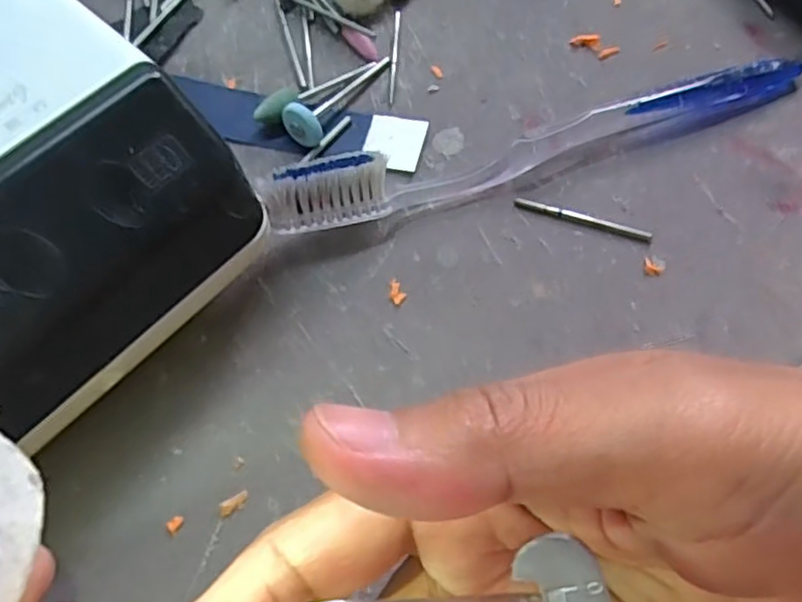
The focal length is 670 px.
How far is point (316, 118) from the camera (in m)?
0.22
